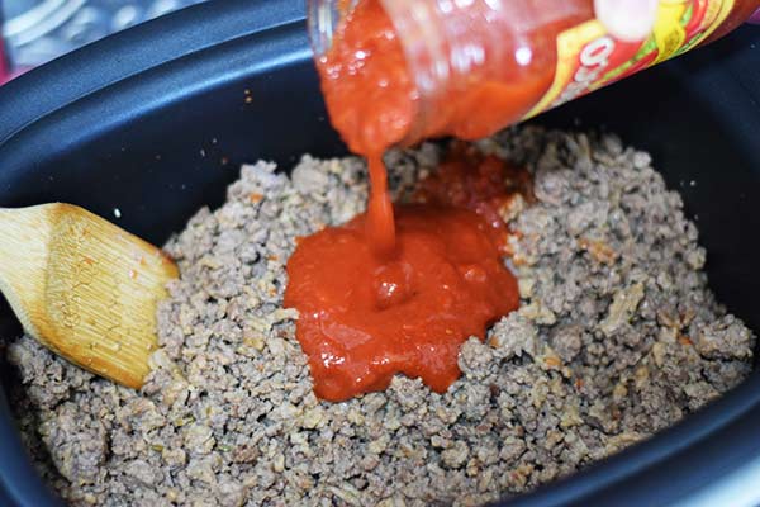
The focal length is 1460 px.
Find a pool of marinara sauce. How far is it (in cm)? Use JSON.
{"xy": [407, 283], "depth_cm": 53.1}
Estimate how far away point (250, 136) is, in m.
0.56
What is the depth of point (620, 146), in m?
0.57
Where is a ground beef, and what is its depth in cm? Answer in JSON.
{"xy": [403, 437], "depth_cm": 51.2}
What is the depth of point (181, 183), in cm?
55.9
